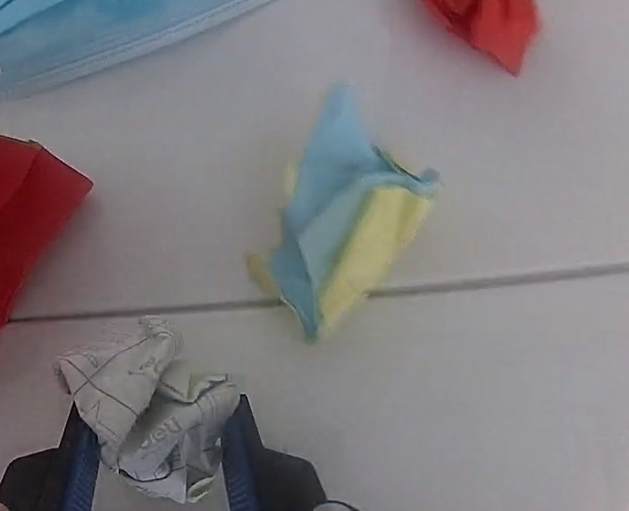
How far back from the lens is the spot at (297, 167)?
Options: 102 mm | 146 mm
146 mm
Where along the depth axis is the spot at (118, 499), counting from the camera?
Options: 130 mm | 565 mm | 271 mm
130 mm
distance from camera to the spot at (440, 433)?
Options: 144 mm | 296 mm
144 mm
How far does the spot at (105, 352) lie from the point of view of this shot?
Options: 44 mm | 108 mm | 69 mm | 28 mm
108 mm
